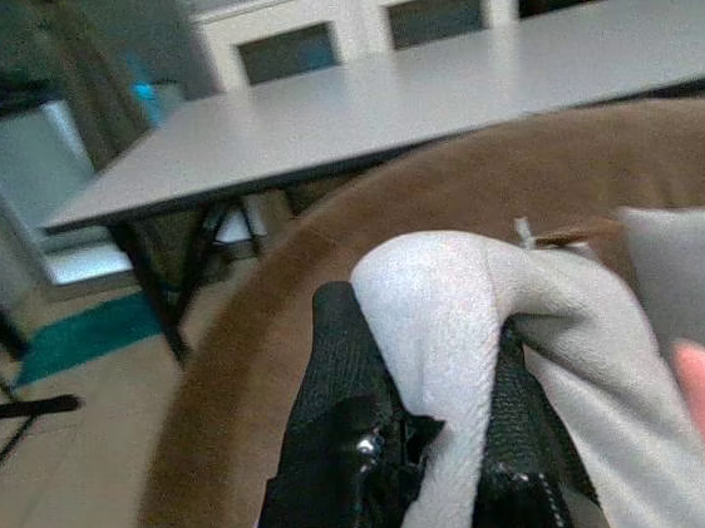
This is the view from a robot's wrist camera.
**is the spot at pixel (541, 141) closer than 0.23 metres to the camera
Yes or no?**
No

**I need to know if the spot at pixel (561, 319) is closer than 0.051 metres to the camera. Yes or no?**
No

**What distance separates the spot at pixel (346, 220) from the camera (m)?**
0.501 metres

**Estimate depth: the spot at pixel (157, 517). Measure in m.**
0.345 metres

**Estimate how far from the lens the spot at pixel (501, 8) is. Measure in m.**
1.117 metres

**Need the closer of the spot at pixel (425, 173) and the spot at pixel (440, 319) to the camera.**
The spot at pixel (440, 319)

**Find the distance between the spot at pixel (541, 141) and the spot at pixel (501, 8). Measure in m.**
0.764 metres

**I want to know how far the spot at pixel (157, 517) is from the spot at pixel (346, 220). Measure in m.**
0.292 metres

